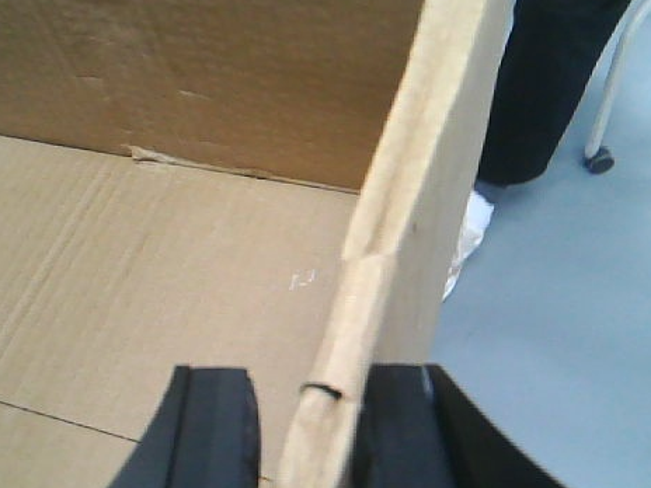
Seen from the camera, the carton near (131, 262) lies at a depth of 34 centimeters.
The point at (84, 132) sits 38 centimeters from the camera.
Checking the point at (10, 459) against the point at (423, 152), the one with less depth is the point at (423, 152).
The z-distance from the camera to the point at (497, 303) is 105 centimeters.
Going straight from the carton near (131, 262) to the point at (84, 132) covers 9 centimeters.
The straight-line distance between the point at (539, 323) and the point at (261, 279) is 79 centimeters.
